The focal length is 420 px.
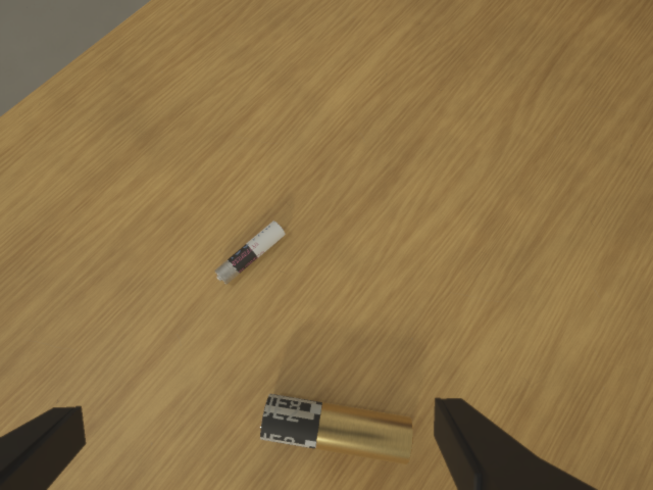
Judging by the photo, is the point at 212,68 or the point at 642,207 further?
the point at 212,68

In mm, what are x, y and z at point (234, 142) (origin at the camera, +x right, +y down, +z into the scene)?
(-59, -66, 271)

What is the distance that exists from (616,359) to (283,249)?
19.1 cm

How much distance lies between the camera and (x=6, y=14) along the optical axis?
1.107m

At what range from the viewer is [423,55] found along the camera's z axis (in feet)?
0.975

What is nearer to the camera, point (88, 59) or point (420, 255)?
point (420, 255)

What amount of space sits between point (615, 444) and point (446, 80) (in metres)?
0.236

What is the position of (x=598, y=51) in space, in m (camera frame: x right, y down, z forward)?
(0.194, -0.138, 0.300)

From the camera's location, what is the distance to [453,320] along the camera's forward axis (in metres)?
0.232

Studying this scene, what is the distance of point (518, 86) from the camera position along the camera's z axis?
0.947 feet

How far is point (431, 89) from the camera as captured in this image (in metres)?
0.287

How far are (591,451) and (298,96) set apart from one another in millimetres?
264

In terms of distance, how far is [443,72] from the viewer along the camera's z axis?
29.2cm

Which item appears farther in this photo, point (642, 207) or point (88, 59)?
point (88, 59)

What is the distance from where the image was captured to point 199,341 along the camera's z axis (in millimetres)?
227

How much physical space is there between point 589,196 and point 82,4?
133.3 centimetres

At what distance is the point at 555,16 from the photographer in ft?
1.020
